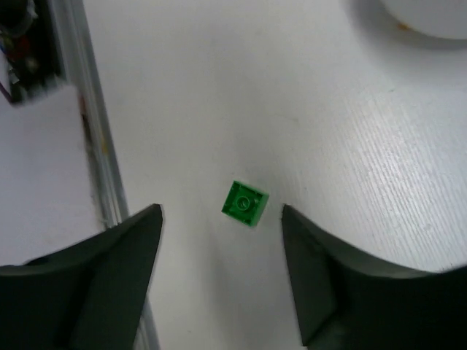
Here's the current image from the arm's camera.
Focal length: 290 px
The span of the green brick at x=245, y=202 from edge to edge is 0.03m.
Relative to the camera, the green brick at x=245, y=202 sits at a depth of 0.26m.
